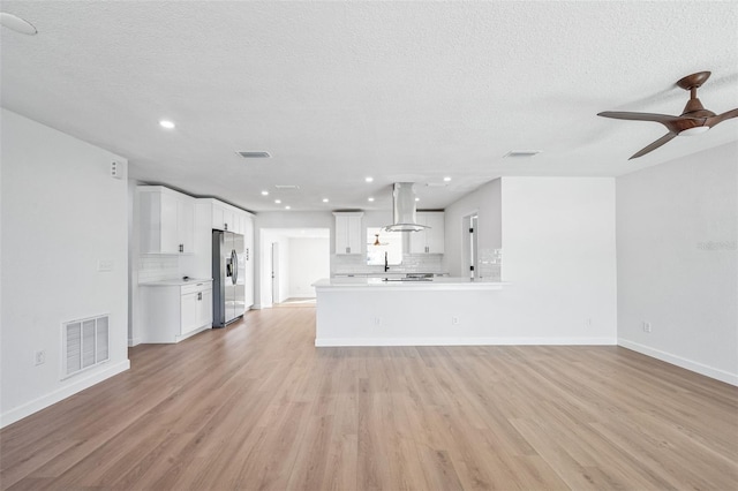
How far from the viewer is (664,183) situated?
409 centimetres

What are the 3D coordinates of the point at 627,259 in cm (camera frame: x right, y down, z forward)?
(363, 20, 464)

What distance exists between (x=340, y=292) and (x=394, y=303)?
2.69 ft

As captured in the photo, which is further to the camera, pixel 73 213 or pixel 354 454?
pixel 73 213

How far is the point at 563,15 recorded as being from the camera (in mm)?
1585

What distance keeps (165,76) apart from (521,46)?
2136 millimetres

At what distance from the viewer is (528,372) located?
366 cm

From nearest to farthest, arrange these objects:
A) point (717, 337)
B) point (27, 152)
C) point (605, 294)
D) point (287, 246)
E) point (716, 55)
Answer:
point (716, 55), point (27, 152), point (717, 337), point (605, 294), point (287, 246)

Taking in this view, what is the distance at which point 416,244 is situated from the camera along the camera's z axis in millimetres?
7957

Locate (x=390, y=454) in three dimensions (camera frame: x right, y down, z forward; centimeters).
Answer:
(14, 137, 216)

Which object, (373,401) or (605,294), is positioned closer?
(373,401)

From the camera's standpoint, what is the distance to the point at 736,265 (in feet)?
11.0

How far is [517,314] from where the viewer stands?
4.88 meters

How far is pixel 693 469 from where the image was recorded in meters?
2.00

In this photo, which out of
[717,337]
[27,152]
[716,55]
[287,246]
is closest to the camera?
[716,55]

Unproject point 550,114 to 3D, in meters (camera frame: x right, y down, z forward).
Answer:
(1.48, -1.07, 2.70)

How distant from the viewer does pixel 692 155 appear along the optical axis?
3754mm

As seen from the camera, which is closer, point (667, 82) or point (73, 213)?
point (667, 82)

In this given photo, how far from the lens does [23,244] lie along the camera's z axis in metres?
2.71

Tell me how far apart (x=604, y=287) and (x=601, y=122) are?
118 inches

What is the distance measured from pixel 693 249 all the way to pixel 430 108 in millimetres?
3562

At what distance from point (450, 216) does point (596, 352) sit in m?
3.92

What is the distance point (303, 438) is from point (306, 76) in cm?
246
